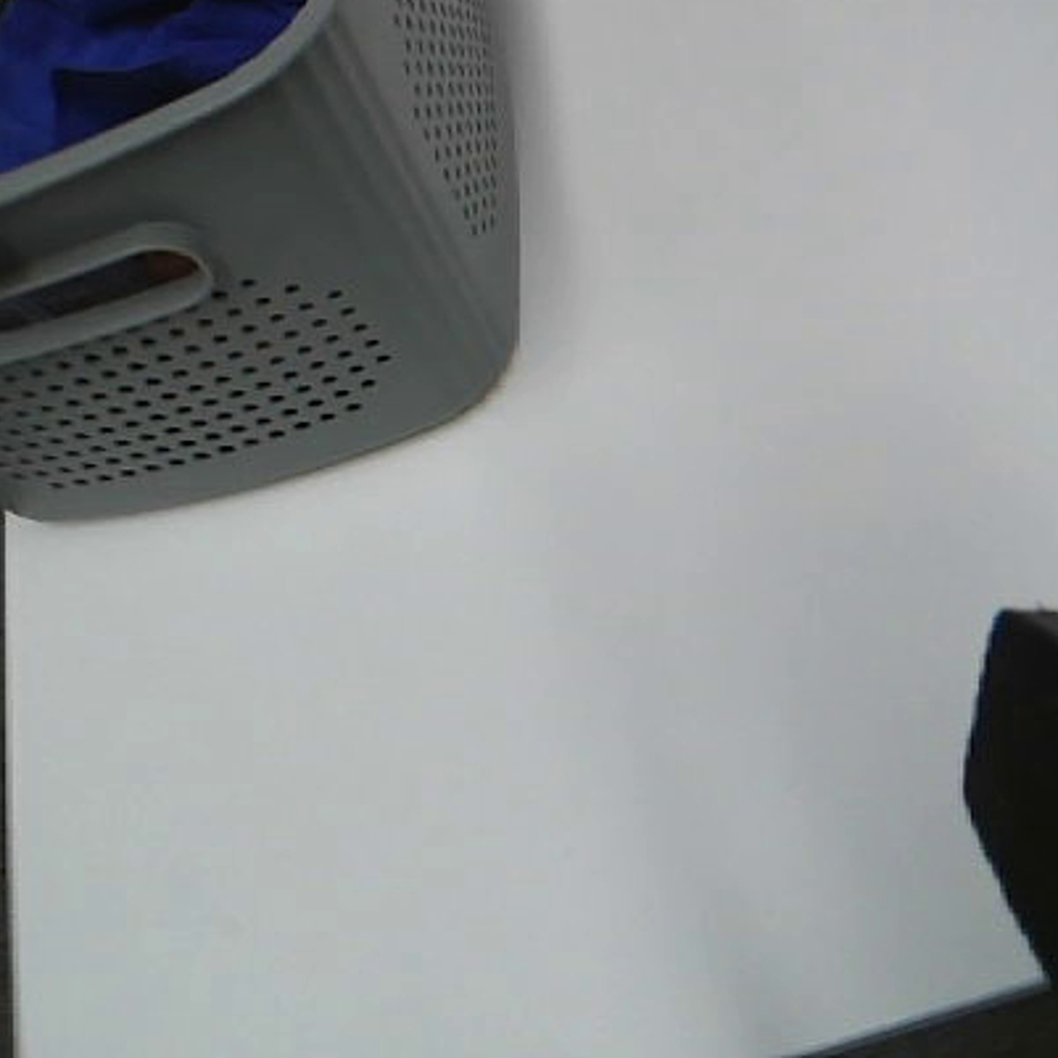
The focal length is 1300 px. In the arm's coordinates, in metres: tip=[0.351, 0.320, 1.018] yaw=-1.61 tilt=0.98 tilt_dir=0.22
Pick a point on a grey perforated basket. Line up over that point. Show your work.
Grey perforated basket: at (280, 346)
Spot straight below the gripper: (803, 1035)
Offset right in the picture ≈ -0.134 m
Offset up in the picture ≈ 0.198 m
Picture right, in the arm's axes = (cos(yaw), sin(yaw)) = (cos(-1.61), sin(-1.61)) = (-0.039, -0.999)
Picture up, in the arm's axes = (-sin(yaw), cos(yaw)) = (0.999, -0.039)
Move = offset right × picture right + offset up × picture up = -0.134 × (-0.039, -0.999) + 0.198 × (0.999, -0.039) = (0.203, 0.126) m
Target = tip + move = (0.351, 0.320) + (0.203, 0.126) = (0.554, 0.446) m
Distance to move = √(0.203² + 0.126²) = 0.239 m
Already lined up (within 0.02 m)? 0.239 ≥ 0.02, so no
